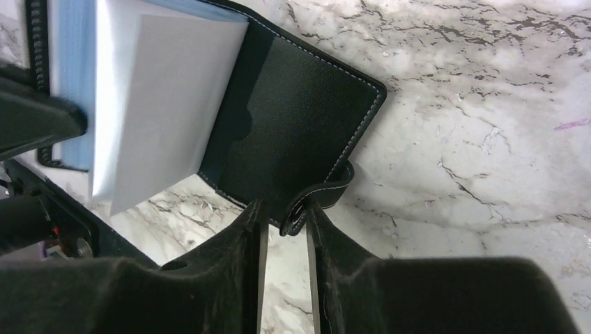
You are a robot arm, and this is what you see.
Input: Find the depth of pixel [259, 292]. Answer in centimeters.
Output: 11.6
Input: Tell me if pixel [407, 172] is nearer to the camera than 9 cm.
Output: No.
Input: depth of pixel [420, 69]
Answer in centimeters.
Output: 13.5
Input: Camera distance of pixel [37, 139] (centimeters)?
Output: 13.1
Input: Could you estimate how far pixel [331, 51] is from the camera (centimeters)?
Output: 15.2
Input: Which is further off, pixel [378, 70] or pixel [510, 90]?
Output: pixel [378, 70]
